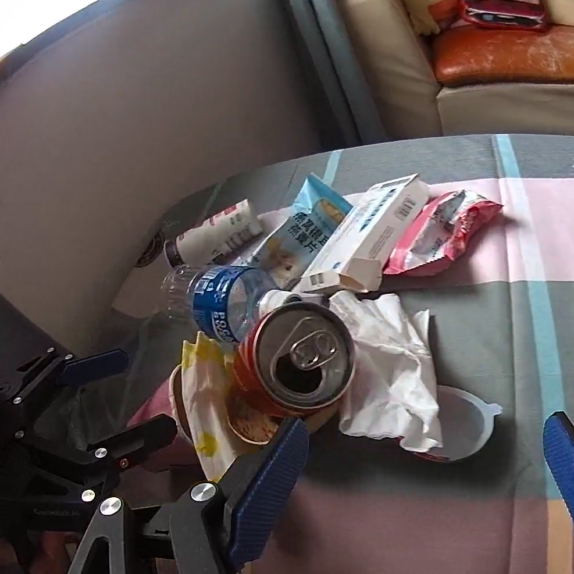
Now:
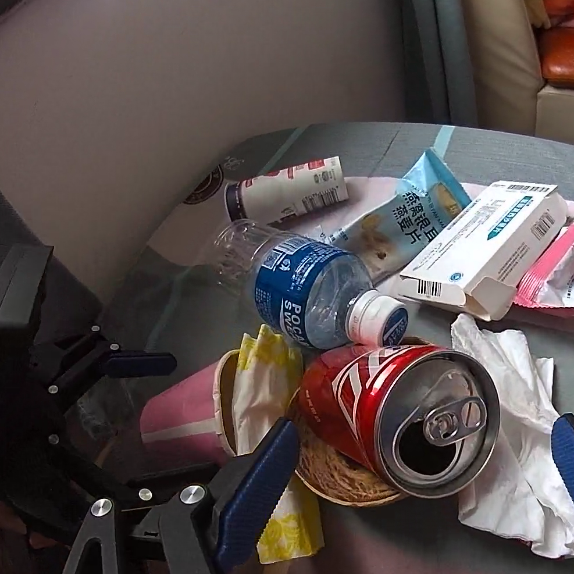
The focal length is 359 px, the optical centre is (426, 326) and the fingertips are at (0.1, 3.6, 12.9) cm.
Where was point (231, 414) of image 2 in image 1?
[184, 403]
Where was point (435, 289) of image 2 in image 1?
[321, 279]
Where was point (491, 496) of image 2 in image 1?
[364, 410]
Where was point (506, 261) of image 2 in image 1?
[374, 243]
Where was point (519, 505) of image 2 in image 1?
[389, 414]
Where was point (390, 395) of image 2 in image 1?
[260, 341]
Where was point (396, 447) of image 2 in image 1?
[275, 376]
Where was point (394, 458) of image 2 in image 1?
[276, 384]
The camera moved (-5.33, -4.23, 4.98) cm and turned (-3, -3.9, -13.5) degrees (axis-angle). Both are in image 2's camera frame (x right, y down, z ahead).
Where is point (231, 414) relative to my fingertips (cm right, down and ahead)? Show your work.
Match in image 1: (184, 403)
Lens distortion: too large to triangulate
Estimated depth ≈ 15.4 cm
Right of the camera ≈ -9.6 cm
Down from the camera ≈ 4.3 cm
From the fingertips = (right, down, depth) - fingertips = (-9.6, 4.3, 15.4) - (0.1, 3.6, 12.9) = (-9.7, 0.7, 2.5) cm
Between the fingers? no
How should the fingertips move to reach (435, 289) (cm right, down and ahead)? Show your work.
Match in image 1: (321, 279)
Lens distortion: small
With the camera's turn undone = (321, 279) rotated by (3, 3.9, 13.5) degrees = (362, 241)
Parallax in x = 362 - 435 = -73 px
Pixels from centre = 362 - 426 = -64 px
Depth = (focal length * move right - pixels from centre * move ahead) / parallax = (359 * (-5.33) - (-64) * 4.98) / (-73) = (-1913.47 - (-318.72)) / (-73) = -1594.75 / (-73) = 21.8 cm
Right of the camera = (x - centre x) * depth / focal length = (435 - 426) * 21.8 / 359 = 0.5 cm
Down from the camera = (y - centre y) * depth / focal length = (289 - 326) * 21.8 / 359 = -2.2 cm
From the fingertips = (right, down, depth) - fingertips = (0.5, -2.2, 21.8) - (0.1, 3.6, 12.9) = (0.4, -5.8, 8.9) cm
Between the fingers? no
